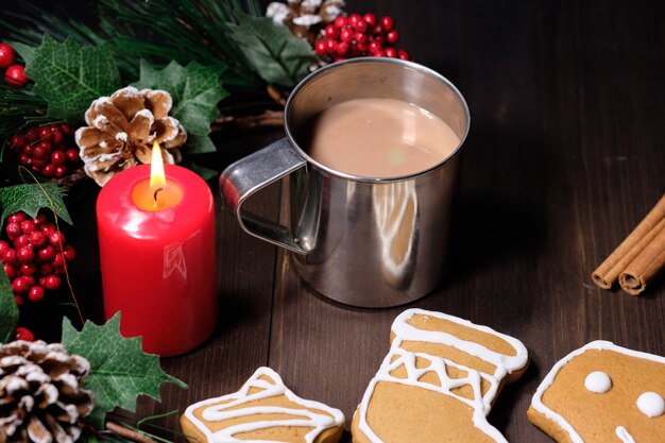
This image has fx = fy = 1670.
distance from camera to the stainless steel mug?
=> The stainless steel mug sits about 70.3 centimeters away.
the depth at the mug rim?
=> Estimated at 75.4 centimeters.
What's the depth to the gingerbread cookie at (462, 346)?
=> The gingerbread cookie at (462, 346) sits about 71.1 centimeters away.
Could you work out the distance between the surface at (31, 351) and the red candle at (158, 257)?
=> ~7.5 centimeters
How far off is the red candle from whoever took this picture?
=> About 68.4 centimeters.
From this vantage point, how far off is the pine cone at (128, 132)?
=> Maybe 74.8 centimeters.
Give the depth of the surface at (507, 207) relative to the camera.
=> Maybe 79.5 centimeters.
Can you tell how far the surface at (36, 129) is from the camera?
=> Roughly 75.6 centimeters from the viewpoint.
